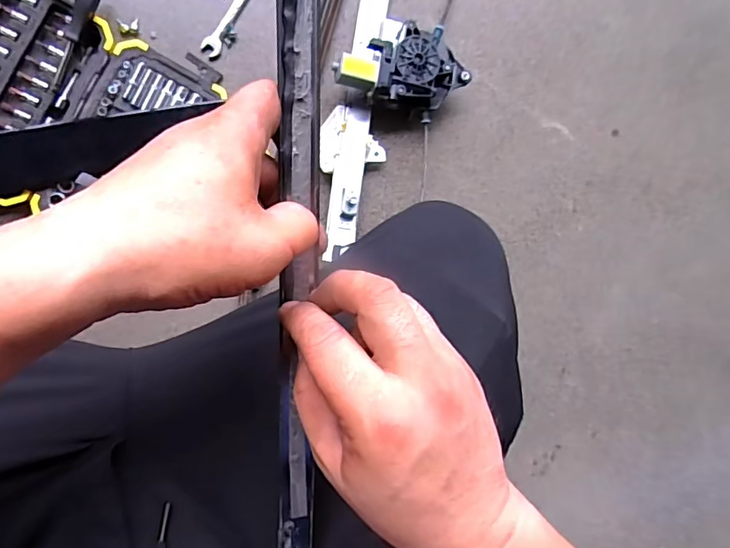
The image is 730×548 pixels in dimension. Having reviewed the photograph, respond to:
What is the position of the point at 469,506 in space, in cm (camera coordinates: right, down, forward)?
(4.6, 10.5, 23.3)

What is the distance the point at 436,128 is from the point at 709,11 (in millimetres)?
530

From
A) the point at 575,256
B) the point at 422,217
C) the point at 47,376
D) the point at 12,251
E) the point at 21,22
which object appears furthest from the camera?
the point at 575,256

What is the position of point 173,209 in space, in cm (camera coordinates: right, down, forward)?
(-7.2, -2.4, 17.4)

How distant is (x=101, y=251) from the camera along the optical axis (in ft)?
0.528

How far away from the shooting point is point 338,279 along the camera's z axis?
242 millimetres

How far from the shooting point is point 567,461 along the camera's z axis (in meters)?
0.837

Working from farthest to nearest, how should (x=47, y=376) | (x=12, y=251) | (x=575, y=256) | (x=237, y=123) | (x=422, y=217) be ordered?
(x=575, y=256) > (x=422, y=217) > (x=47, y=376) > (x=237, y=123) > (x=12, y=251)

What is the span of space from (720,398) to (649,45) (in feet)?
1.989

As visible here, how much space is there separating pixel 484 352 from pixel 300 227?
0.743ft

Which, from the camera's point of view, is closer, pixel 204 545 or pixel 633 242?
pixel 204 545

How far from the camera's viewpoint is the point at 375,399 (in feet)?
0.696

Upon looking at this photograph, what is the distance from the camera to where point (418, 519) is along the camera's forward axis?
0.728 feet

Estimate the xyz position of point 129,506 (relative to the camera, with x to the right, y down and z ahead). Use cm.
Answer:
(-14.6, 14.3, 29.3)

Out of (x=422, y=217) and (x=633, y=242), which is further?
(x=633, y=242)

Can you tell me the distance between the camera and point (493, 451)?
247mm

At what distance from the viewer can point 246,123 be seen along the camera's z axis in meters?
0.211

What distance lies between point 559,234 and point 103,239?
2.474 feet

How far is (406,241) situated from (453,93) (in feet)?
1.224

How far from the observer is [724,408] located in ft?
2.983

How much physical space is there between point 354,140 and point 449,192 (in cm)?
17.4

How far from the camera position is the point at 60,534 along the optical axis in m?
0.283

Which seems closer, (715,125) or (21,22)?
(21,22)
